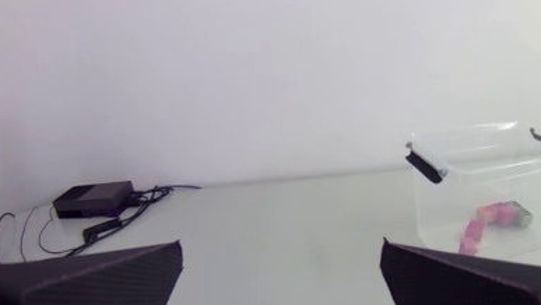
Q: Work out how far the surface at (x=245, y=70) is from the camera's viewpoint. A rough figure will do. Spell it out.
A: Seventy-six centimetres.
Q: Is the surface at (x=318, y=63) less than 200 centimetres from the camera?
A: Yes.
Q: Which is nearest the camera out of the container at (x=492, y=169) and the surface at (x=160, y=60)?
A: The container at (x=492, y=169).
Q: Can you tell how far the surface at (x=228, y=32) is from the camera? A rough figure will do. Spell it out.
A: Seventy-three centimetres.
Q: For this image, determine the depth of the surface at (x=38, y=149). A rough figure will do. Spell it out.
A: Ninety centimetres.
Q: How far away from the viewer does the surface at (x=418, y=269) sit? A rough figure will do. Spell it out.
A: Eight centimetres.
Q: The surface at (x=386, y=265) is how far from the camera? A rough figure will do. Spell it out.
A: Ten centimetres.
